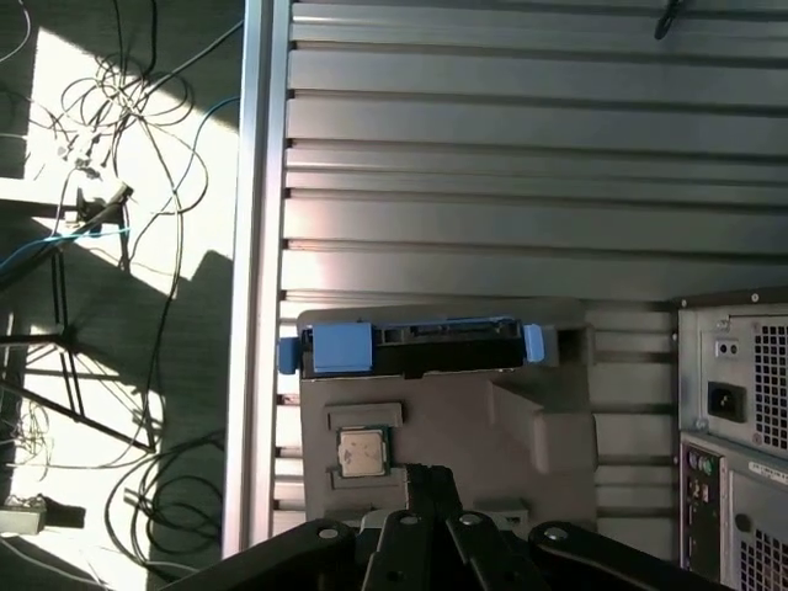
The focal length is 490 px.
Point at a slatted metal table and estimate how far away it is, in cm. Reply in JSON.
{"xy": [494, 149], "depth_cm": 38.4}
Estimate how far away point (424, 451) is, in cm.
36.5
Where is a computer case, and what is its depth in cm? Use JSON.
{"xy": [739, 406], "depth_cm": 32.2}
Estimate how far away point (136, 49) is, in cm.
121.7
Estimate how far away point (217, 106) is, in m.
1.222
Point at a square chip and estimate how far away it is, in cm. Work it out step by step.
Position in the image: (361, 452)
Opposite edges: (337, 453), (387, 453)
Size in pixels = 387 - 337 = 50 px
Actual size: about 3.5 cm
Depth = focal length * actual size / size in pixels = 490 * 3.5 / 50 = 34.3 cm
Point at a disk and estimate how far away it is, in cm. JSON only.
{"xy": [419, 349], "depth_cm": 21.9}
